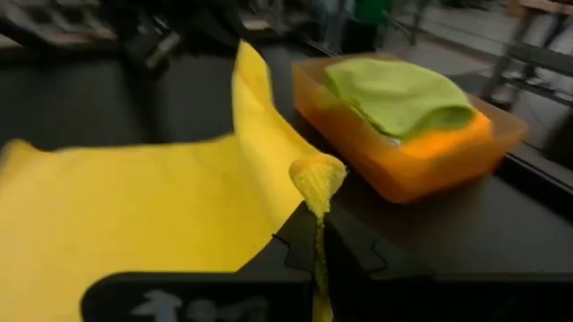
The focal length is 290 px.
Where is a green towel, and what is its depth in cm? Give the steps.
Position in the image: (403, 97)
Endpoints: (326, 73), (468, 123)
Size in the image = sqrt((468 - 326)^2 + (123 - 73)^2) = 151 px
True size: about 17.4 cm
Distance from the camera = focal length * true size / size in the image = 290 * 17.4 / 151 = 33.4 cm
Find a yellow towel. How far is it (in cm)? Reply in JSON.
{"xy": [177, 207], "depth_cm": 27.8}
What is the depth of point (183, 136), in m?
0.37
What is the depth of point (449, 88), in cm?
33.7
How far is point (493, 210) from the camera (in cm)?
32.2
